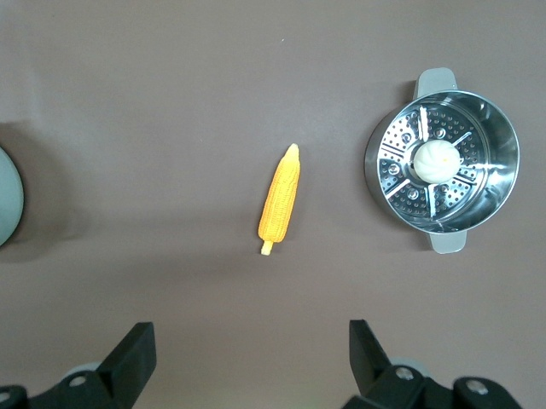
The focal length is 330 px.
> Can you estimate how far the point at (112, 239) is from the table at (250, 349)?
0.347m
> Please tell me the depth of the point at (225, 128) as seen from the camera.
0.602m
> Is the separation between the point at (302, 259) and the camera under 0.3m? True or false?
false
> depth from camera for the point at (233, 341)
0.657m
> Find the real distance, not the image one, between the point at (302, 259) and the point at (225, 128).
0.286m
> Distance of the table at (250, 349) from the lens?
0.660m
